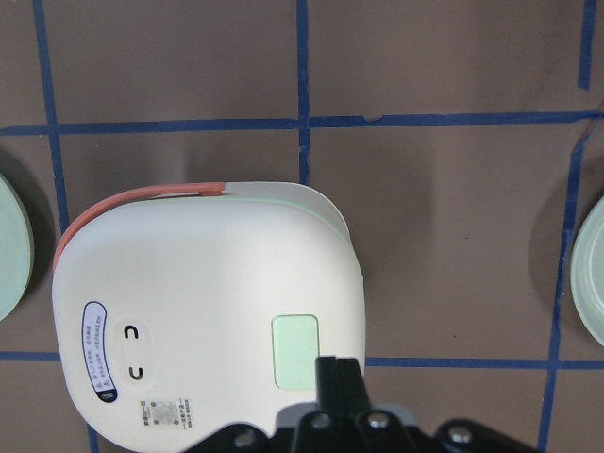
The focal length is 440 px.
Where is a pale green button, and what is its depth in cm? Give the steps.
Location: (294, 330)
Edge pixels: (273, 352), (318, 352)
Span in the image = 318 − 273 = 45 px
True span ≈ 2.5 cm
Distance from the camera = focal length × true span ÷ span in the image = 440 × 2.5 ÷ 45 = 24.4 cm
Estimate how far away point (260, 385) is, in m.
0.247
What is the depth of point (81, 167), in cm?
42.3
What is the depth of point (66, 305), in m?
0.246
